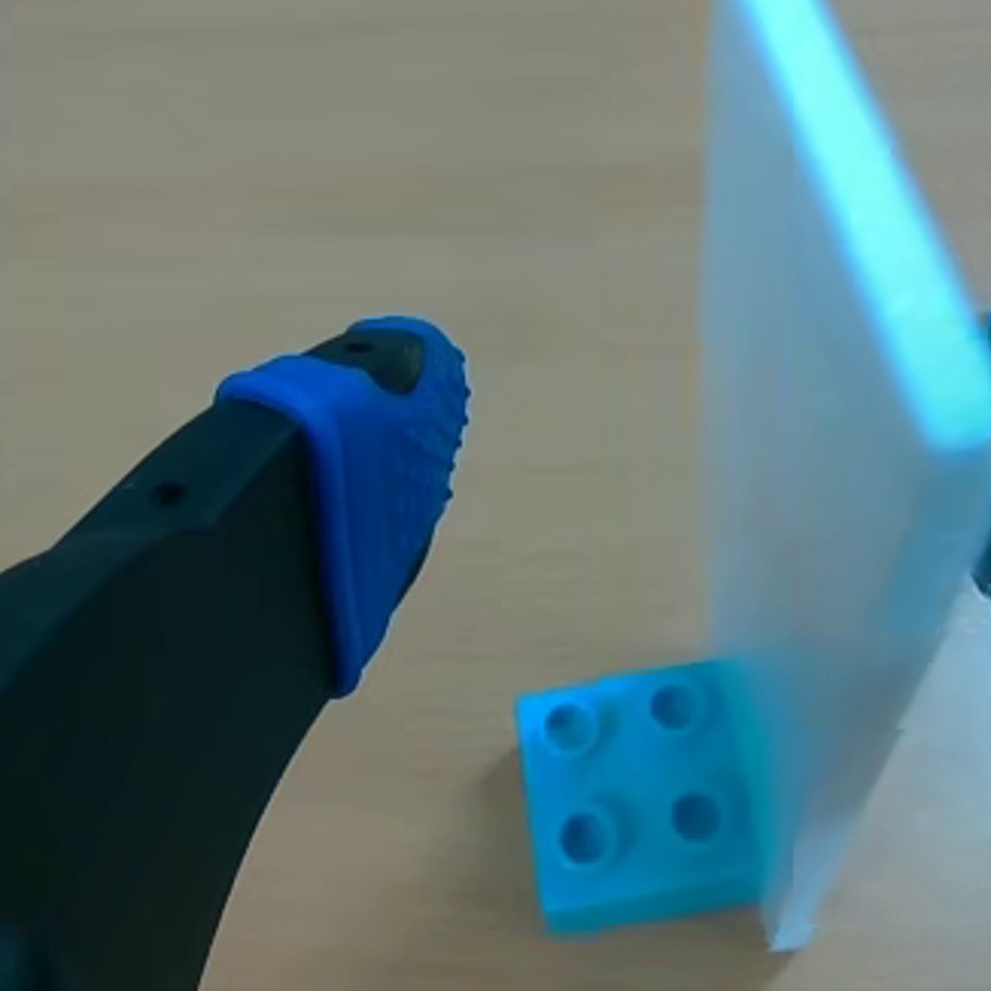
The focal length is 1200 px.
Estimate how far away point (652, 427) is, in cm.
23.2
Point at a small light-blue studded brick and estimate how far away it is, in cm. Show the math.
Location: (630, 794)
Edges: (629, 674), (666, 920)
Size in pixels = √((666 - 629)² + (920 - 674)²) = 249 px
Physical size ≈ 3.4 cm
Distance = focal length × physical size / size in pixels = 1200 × 3.4 / 249 = 16.4 cm
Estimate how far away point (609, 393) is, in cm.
23.7
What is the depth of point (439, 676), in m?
0.204
